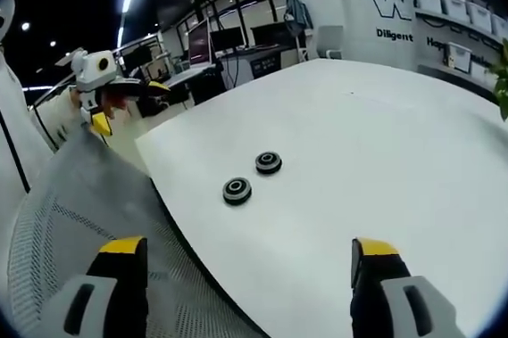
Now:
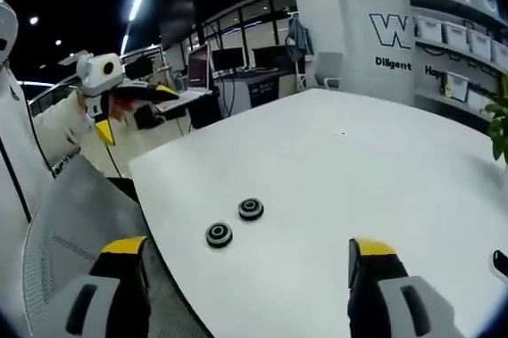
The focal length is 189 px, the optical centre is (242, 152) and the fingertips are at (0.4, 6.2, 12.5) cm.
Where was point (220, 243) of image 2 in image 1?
[239, 199]
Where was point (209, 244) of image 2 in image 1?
[226, 201]
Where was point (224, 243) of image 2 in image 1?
[243, 199]
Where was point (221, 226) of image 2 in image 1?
[239, 180]
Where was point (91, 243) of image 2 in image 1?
[94, 212]
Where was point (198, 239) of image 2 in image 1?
[214, 196]
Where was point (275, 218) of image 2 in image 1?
[292, 173]
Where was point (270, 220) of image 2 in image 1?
[287, 175]
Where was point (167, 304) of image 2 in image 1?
[182, 273]
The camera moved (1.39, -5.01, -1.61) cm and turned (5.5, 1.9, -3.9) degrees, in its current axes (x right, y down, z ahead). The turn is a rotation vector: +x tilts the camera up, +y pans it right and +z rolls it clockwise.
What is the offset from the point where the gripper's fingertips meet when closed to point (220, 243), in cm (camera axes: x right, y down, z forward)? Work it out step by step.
Match in image 1: (239, 199)
Lens distortion: too large to triangulate
Depth ≈ 26.7 cm
Right of the camera ≈ -3.3 cm
Down from the camera ≈ 14.1 cm
Offset = (right, down, depth) - fingertips = (-3.3, 14.1, 26.7) - (0.4, 6.2, 12.5) = (-3.7, 7.9, 14.2) cm
If I closed now, would that point be between the fingertips? no
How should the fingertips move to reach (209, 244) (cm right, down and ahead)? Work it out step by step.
Match in image 1: (226, 201)
Lens distortion: too large to triangulate
Depth ≈ 28.1 cm
Right of the camera ≈ -5.4 cm
Down from the camera ≈ 15.2 cm
Offset = (right, down, depth) - fingertips = (-5.4, 15.2, 28.1) - (0.4, 6.2, 12.5) = (-5.8, 9.0, 15.6) cm
If I closed now, would that point be between the fingertips? no
